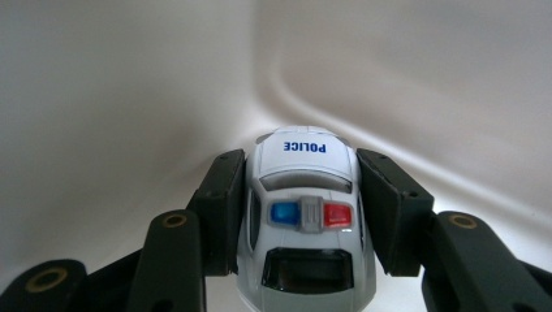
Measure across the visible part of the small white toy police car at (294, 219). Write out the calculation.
Real size ≈ 3.5 cm
Opposite edges: (244, 219), (363, 219)
Apparent size = 363 - 244 = 119 px
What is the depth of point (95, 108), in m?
0.136
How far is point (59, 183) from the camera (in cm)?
13.6
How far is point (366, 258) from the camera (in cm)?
7.8
